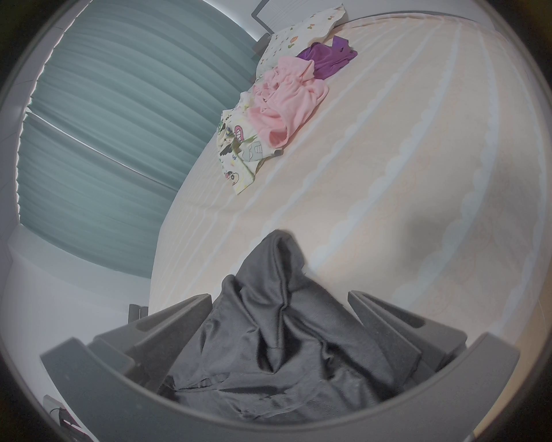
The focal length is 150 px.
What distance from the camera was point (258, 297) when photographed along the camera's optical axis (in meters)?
0.15

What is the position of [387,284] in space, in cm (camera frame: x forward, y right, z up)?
(9.0, 8.4, -4.7)

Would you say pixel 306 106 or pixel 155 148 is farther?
pixel 155 148

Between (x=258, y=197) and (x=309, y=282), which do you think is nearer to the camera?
(x=309, y=282)

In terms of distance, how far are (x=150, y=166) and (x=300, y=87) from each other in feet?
5.39

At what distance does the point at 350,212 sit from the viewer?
13.2cm

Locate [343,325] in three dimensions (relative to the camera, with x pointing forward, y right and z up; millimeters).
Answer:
(93, 51, -79)

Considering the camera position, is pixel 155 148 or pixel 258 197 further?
pixel 155 148

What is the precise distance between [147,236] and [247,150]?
214.5 centimetres

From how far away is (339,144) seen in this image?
0.17 meters

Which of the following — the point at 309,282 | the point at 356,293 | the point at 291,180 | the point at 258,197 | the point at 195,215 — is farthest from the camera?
the point at 195,215

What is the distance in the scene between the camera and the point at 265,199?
0.23 metres

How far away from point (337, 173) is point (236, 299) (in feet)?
0.63

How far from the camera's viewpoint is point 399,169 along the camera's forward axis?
0.362 feet

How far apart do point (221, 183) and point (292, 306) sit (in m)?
0.35

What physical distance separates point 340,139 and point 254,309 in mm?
229

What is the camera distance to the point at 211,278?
0.25 metres

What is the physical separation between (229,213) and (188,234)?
0.807 ft

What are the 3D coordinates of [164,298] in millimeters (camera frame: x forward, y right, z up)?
(444, -428, -296)

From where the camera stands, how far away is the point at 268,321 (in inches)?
4.99

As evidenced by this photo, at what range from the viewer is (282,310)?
0.13m

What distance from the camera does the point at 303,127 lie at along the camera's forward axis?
231 mm

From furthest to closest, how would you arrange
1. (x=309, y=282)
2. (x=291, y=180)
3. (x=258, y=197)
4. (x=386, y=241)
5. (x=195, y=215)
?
(x=195, y=215), (x=258, y=197), (x=291, y=180), (x=309, y=282), (x=386, y=241)
